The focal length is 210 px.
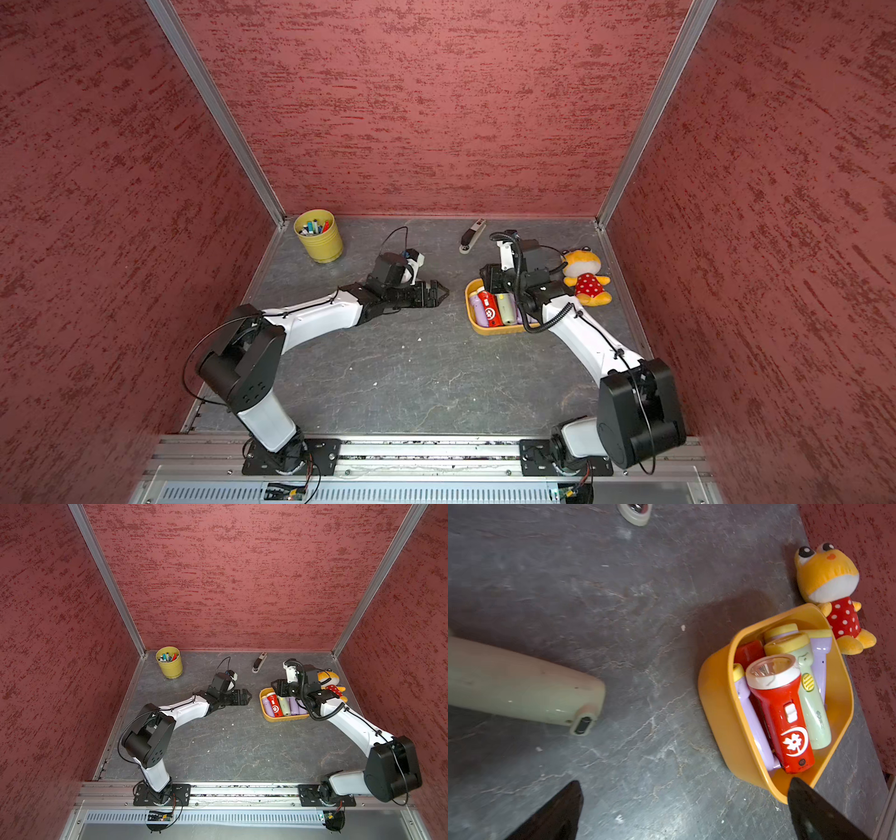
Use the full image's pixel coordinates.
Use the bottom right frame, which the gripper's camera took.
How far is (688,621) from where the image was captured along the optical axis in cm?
24.6

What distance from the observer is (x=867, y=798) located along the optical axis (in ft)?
1.278

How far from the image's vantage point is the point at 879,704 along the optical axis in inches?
18.89

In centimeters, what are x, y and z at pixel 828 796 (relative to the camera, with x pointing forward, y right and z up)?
(32.3, 25.9, -19.1)

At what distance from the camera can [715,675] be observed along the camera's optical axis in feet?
0.645

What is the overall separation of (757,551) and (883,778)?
553 millimetres

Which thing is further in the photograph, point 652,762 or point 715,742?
point 715,742

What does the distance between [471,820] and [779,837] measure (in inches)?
11.85

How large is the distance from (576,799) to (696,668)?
17.0cm

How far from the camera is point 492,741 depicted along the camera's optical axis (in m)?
0.142

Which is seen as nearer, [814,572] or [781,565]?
[814,572]

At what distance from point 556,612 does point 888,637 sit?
2.139 feet

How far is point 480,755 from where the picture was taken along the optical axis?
138 mm

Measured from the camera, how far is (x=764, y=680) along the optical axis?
0.181 m

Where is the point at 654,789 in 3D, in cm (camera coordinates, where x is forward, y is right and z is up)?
(18.7, -1.5, -9.8)

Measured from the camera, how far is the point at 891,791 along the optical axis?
451 mm

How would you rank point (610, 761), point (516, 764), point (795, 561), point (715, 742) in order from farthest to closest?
point (795, 561) → point (715, 742) → point (610, 761) → point (516, 764)

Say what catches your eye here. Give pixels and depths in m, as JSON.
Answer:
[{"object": "box", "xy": [715, 694], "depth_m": 0.197}]
